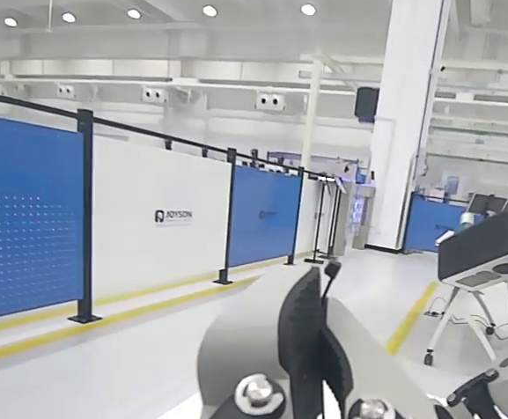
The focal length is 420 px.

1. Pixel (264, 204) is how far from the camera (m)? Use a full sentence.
The camera sees pixel (264, 204) at a depth of 4.0 m.
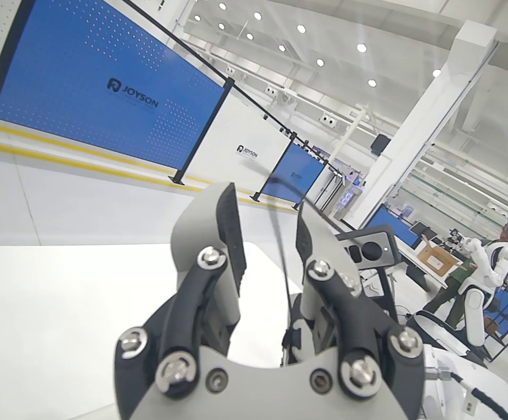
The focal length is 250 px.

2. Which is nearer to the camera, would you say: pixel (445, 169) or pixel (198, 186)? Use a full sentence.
Comparing pixel (445, 169) with pixel (198, 186), the nearer to the camera is pixel (198, 186).
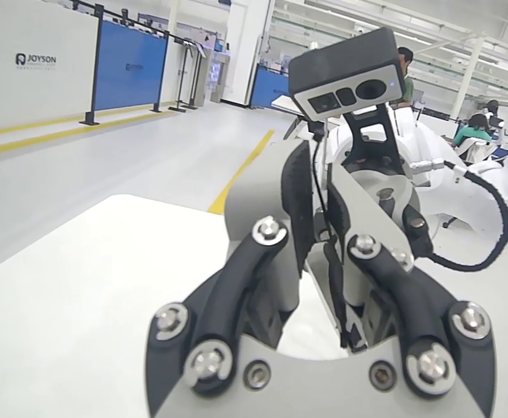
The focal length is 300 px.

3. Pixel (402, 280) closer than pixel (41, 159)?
yes
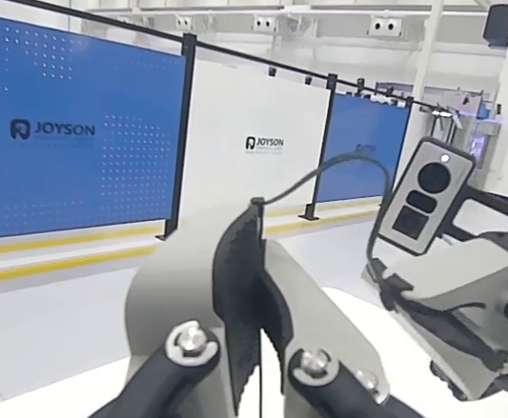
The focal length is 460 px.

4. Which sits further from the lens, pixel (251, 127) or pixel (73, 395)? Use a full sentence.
Comparing how far pixel (73, 395) and pixel (251, 127) are from the camera, the farther is pixel (251, 127).
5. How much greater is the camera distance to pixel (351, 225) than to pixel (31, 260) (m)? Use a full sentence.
The front-to-back separation from pixel (31, 260) back to pixel (351, 225) is 1.6 m.
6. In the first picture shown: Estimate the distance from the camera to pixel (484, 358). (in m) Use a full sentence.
Measured from the camera, pixel (484, 358) is 2.3 m away.
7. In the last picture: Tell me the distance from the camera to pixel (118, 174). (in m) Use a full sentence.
Pixel (118, 174) is at a depth of 2.3 m.
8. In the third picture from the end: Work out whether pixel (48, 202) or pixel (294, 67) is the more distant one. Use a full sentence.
Ranking pixel (48, 202) and pixel (294, 67) by depth, the farther comes out as pixel (294, 67).
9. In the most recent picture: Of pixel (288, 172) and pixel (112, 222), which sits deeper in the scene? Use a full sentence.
Comparing how far pixel (288, 172) and pixel (112, 222) are from the camera, the farther is pixel (288, 172).
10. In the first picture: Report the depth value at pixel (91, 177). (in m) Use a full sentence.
The camera's distance to pixel (91, 177) comes out to 2.4 m.
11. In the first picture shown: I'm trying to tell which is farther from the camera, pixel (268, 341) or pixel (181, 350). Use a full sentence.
Of pixel (268, 341) and pixel (181, 350), the one farther from the camera is pixel (181, 350).
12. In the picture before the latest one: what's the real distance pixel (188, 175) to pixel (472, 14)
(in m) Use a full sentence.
The Euclidean distance from pixel (188, 175) to pixel (472, 14) measures 7.0 m.
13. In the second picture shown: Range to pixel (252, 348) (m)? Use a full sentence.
The distance between the lens and pixel (252, 348) is 0.4 m.
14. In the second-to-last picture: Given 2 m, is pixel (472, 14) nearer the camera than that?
no
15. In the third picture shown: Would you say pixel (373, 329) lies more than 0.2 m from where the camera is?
no
